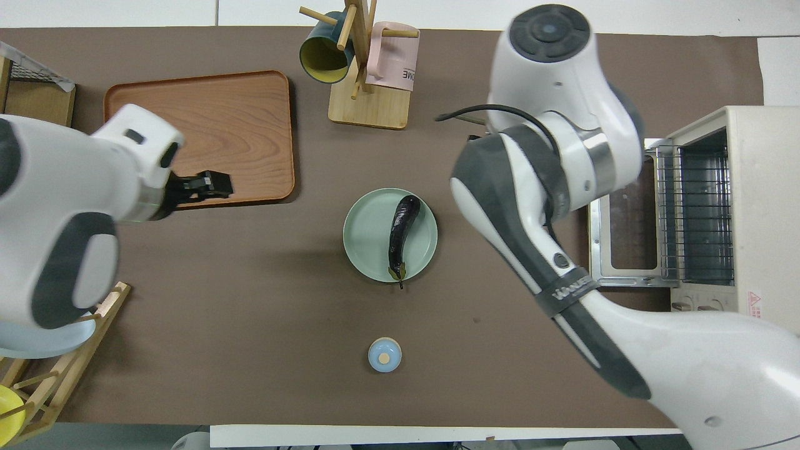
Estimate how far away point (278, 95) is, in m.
0.87
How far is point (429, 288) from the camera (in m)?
0.84
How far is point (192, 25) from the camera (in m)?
0.89
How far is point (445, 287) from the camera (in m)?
0.84
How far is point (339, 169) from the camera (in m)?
0.86
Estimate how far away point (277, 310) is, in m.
0.84
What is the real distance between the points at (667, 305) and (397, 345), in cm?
53.2
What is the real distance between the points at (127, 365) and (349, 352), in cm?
42.4
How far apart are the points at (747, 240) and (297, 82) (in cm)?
84.2
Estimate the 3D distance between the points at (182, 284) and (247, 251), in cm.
14.2
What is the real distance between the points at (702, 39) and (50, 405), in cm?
148.2
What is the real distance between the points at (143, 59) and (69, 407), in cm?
70.3
